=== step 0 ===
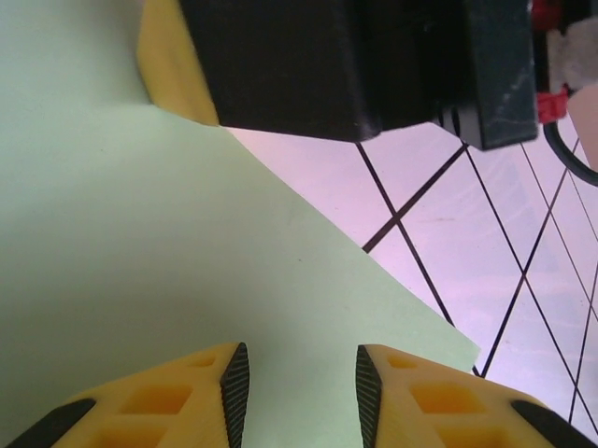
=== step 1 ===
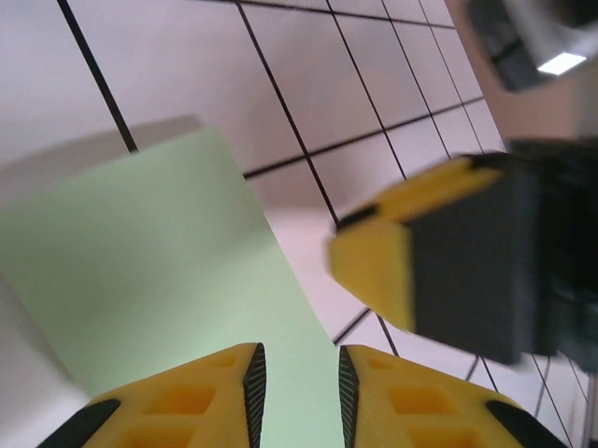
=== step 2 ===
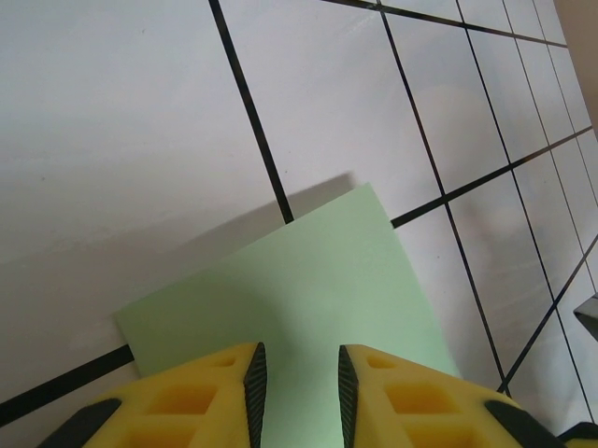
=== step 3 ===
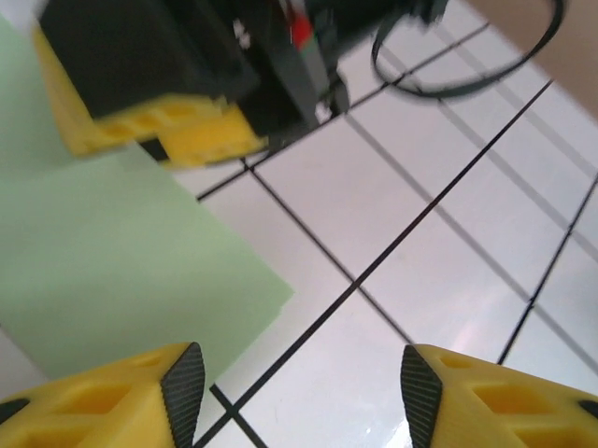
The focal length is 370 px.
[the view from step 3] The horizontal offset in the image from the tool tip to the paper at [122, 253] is 9.3 cm left.
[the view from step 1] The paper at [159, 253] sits 8.2 cm from the gripper's fingertips.
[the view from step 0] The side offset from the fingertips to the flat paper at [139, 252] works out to 4.4 cm left.
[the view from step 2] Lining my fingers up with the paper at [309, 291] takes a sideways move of 0.2 cm right.
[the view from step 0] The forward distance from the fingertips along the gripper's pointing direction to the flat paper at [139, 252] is 1.7 cm.
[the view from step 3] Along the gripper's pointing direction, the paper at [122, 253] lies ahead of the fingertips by 9.6 cm.
